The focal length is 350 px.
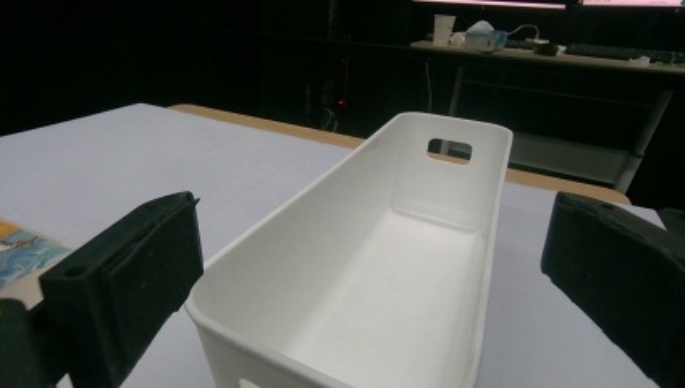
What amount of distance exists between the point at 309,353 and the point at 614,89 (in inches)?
68.02

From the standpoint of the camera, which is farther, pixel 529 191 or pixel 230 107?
pixel 230 107

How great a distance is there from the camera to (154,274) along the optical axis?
0.071 meters

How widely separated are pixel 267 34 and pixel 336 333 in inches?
50.94

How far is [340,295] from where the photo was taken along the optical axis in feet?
0.816

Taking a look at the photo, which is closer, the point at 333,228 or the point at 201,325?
the point at 201,325

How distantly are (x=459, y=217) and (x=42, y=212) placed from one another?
0.394 m

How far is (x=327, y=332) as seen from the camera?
0.724 ft

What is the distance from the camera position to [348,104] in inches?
84.98

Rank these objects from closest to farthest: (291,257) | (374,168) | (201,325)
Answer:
1. (201,325)
2. (291,257)
3. (374,168)

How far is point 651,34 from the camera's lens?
52.91 inches

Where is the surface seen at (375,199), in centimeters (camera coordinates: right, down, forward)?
(3.2, 0.4, 30.4)

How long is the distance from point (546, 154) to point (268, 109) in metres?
1.290

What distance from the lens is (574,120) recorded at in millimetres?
1512

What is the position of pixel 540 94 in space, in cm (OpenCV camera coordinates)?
(89.6, -44.4, 153.6)

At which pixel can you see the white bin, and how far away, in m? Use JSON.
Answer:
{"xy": [388, 267], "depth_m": 0.278}

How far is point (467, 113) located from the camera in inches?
67.25

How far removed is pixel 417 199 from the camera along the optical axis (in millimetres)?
345
